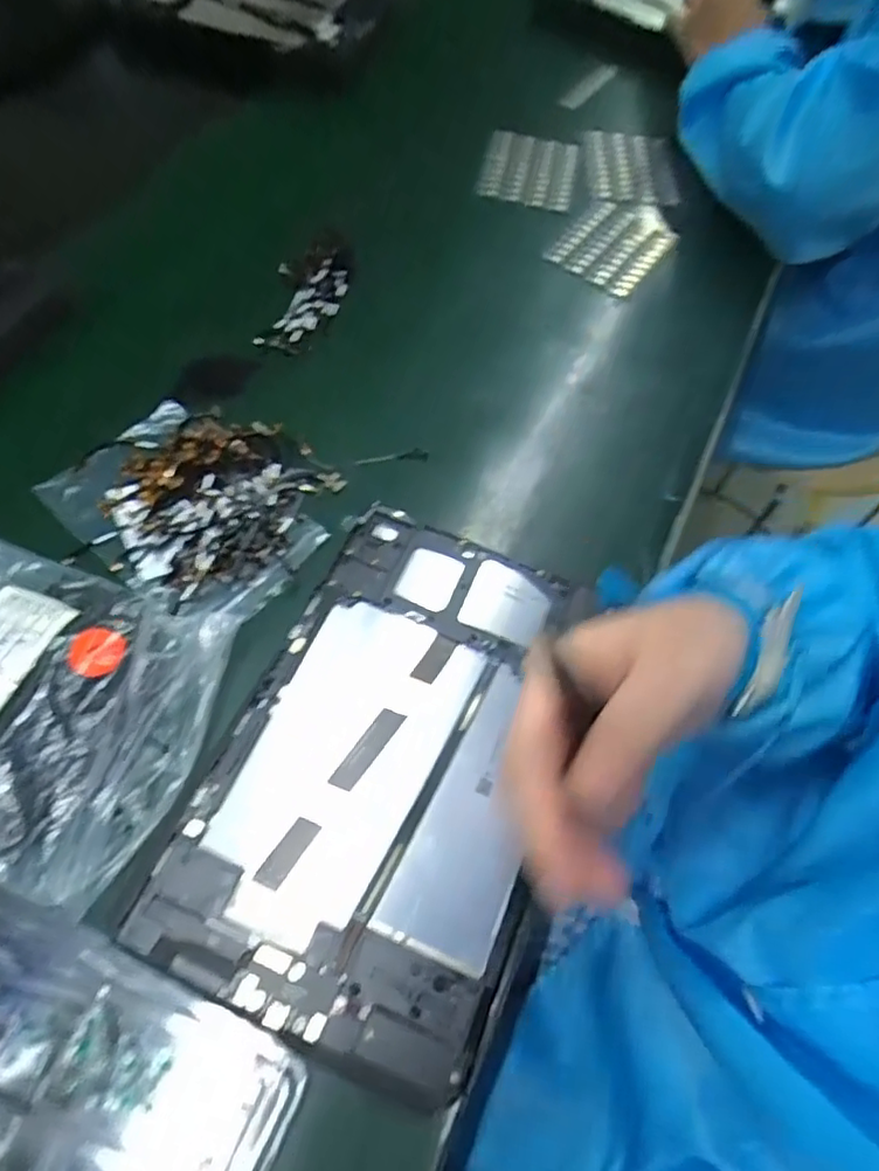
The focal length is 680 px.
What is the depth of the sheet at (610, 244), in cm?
55.9
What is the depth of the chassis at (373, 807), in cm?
32.0
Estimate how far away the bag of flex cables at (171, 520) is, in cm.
40.4
